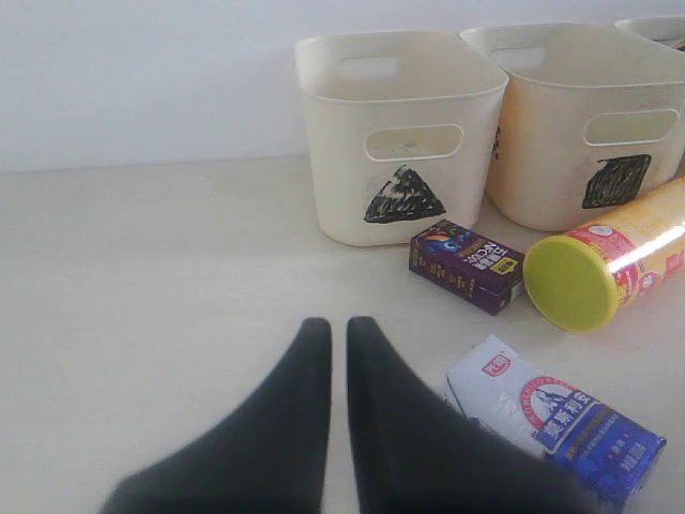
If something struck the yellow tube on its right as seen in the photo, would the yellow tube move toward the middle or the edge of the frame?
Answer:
The middle.
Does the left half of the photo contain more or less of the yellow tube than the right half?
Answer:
Less.
